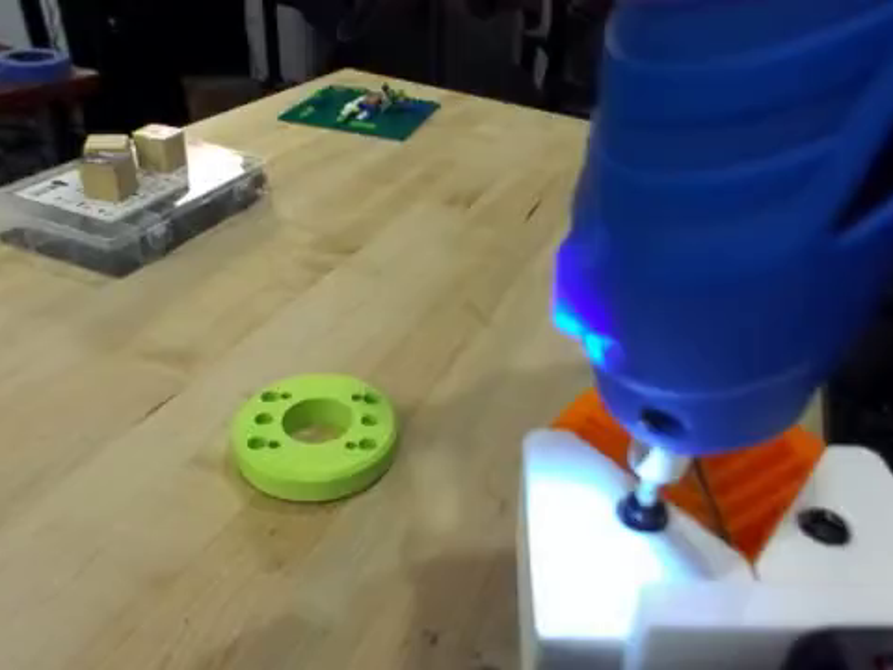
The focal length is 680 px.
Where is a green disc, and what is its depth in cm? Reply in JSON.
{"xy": [317, 425], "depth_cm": 39.5}
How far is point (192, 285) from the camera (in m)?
0.51
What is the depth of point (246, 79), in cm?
262.8
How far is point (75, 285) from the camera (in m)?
0.50
